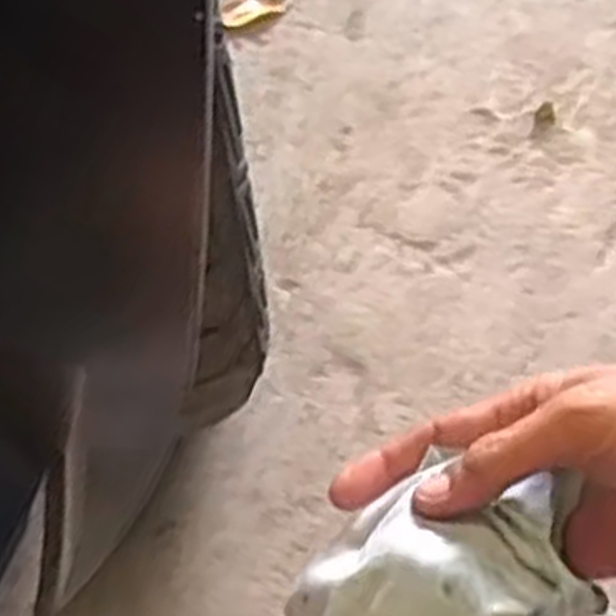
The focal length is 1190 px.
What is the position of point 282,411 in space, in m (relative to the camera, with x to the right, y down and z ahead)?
(-0.020, 0.081, 0.929)

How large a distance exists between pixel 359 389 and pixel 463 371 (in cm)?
8.2

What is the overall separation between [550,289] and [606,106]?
232 mm

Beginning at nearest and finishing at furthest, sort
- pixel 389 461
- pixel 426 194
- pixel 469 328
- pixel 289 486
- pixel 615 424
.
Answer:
1. pixel 615 424
2. pixel 389 461
3. pixel 289 486
4. pixel 469 328
5. pixel 426 194

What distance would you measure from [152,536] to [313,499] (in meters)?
0.120

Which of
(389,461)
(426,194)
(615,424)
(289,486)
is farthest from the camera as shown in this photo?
(426,194)

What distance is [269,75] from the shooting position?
1.198m

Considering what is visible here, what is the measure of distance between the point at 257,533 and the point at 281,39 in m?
0.579

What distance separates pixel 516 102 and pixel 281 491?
0.480 metres

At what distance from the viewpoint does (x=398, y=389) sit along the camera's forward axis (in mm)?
933

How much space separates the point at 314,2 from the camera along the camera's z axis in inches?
50.19

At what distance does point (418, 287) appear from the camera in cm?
101.1

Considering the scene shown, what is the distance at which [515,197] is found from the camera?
1.068 meters

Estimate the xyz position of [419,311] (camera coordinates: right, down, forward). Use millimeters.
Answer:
(92, 3, 991)

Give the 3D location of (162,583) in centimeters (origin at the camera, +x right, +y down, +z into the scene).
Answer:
(-10.3, 19.6, 83.7)

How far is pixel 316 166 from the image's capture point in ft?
3.640

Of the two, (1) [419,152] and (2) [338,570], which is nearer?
(2) [338,570]

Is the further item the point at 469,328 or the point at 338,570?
the point at 469,328

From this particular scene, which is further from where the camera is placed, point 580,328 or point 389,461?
point 580,328

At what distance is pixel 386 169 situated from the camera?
1.096 m

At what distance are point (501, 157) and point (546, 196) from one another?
2.49 inches

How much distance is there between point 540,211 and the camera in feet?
3.471

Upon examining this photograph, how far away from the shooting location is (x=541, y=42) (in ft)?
3.969
